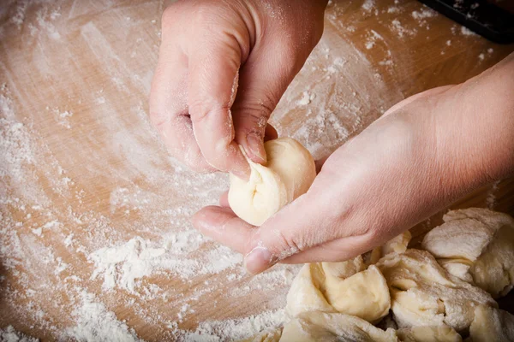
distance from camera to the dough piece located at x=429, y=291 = 42.9 centimeters
